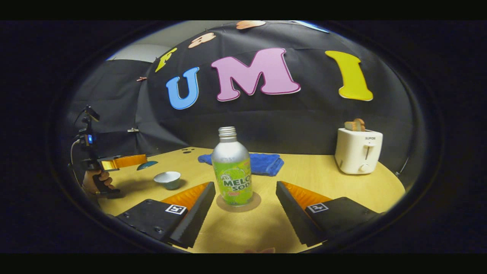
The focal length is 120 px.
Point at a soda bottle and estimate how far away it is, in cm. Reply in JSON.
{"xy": [232, 167], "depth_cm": 17.8}
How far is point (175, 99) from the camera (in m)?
0.647
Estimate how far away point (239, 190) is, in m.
0.194
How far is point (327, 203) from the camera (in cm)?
7.0
